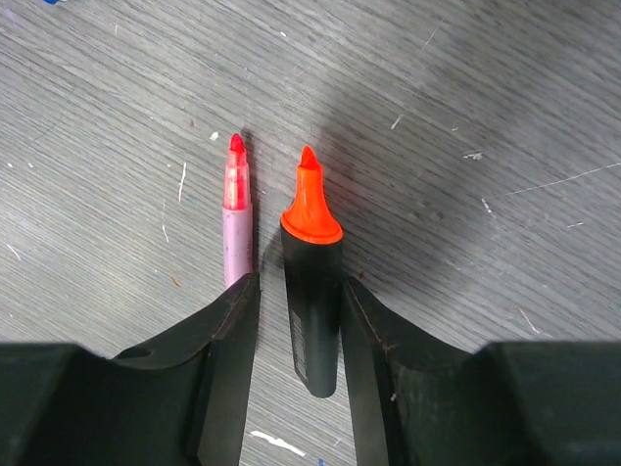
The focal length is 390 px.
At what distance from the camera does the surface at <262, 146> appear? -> approximately 13.4 cm
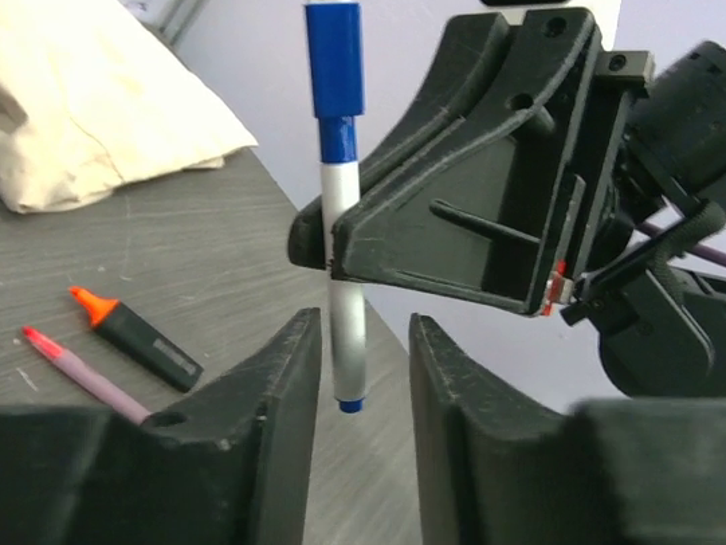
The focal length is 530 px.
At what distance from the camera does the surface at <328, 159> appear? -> approximately 12.3 cm
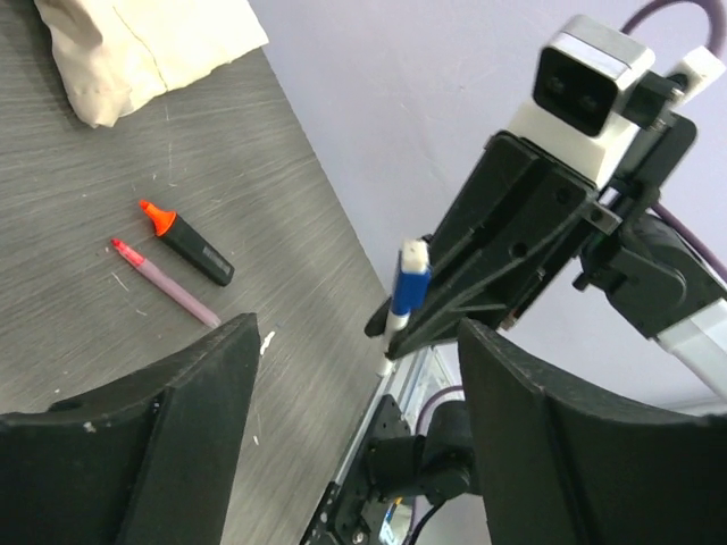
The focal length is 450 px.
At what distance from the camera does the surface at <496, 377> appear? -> approximately 10.0 cm
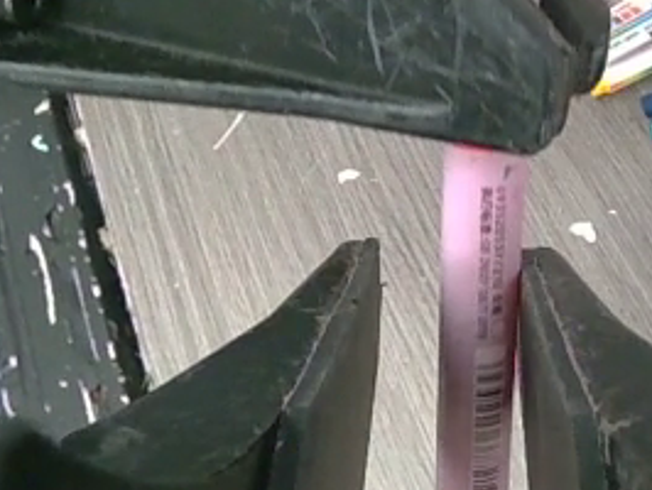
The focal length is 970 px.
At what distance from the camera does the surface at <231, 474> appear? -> approximately 6.3 cm
